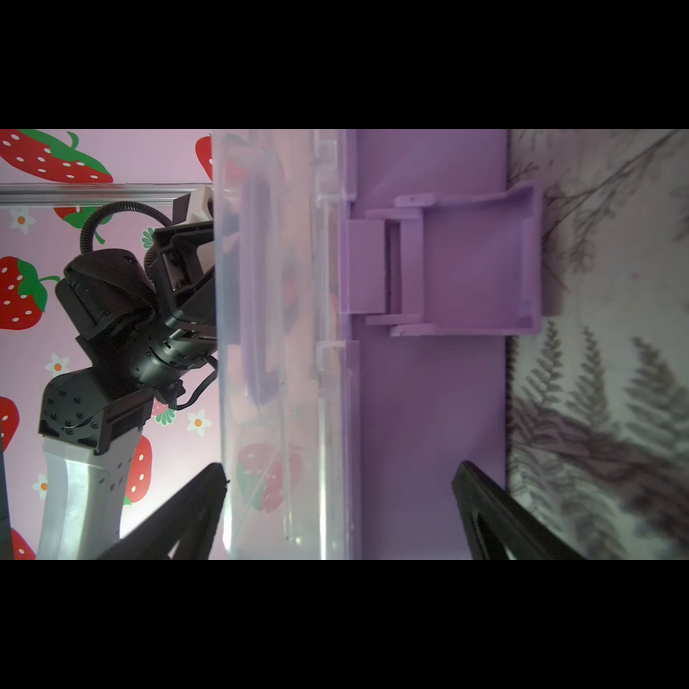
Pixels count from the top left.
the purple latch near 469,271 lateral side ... right
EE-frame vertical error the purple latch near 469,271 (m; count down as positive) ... -0.067
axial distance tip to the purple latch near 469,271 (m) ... 0.033
